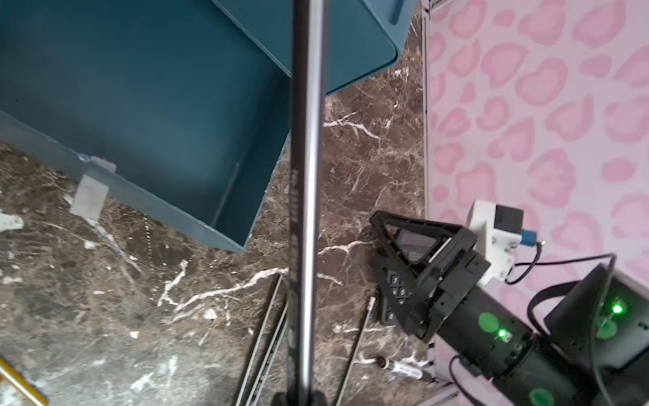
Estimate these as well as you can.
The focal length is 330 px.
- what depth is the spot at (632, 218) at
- 50.1 centimetres
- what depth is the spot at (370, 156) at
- 51.9 centimetres
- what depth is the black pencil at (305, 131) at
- 6.7 centimetres
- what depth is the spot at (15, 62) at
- 19.3 centimetres
